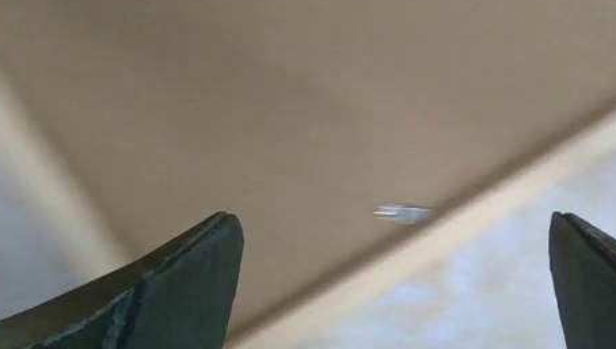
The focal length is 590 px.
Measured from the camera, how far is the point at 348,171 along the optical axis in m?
0.265

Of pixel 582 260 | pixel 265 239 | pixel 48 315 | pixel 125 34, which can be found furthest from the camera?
pixel 265 239

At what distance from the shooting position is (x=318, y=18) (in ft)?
0.808

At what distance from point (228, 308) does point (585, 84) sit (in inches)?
8.01

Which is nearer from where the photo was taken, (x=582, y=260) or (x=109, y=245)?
(x=582, y=260)

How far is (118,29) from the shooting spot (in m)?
0.241

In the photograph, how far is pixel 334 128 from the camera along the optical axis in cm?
25.9

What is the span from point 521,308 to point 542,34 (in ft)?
0.455

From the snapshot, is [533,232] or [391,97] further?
[533,232]

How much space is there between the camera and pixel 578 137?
0.267 m

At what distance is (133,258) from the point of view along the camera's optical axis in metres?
0.263

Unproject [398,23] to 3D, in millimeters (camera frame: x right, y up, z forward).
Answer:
(39, 65, 249)

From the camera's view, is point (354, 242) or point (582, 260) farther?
point (354, 242)

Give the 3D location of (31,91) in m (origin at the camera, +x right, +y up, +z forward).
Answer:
(-0.106, 0.033, 0.245)

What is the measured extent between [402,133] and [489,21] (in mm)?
64

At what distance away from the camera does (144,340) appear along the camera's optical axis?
0.099 metres

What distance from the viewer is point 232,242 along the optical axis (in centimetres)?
14.9

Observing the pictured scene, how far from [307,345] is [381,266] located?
51mm

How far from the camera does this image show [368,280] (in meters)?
0.278

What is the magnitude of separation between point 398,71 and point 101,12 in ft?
0.398

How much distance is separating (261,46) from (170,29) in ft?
0.118

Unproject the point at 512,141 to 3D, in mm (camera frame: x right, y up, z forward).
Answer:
(96, 15, 264)

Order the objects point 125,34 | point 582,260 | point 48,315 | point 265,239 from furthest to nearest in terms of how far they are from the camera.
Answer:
1. point 265,239
2. point 125,34
3. point 582,260
4. point 48,315
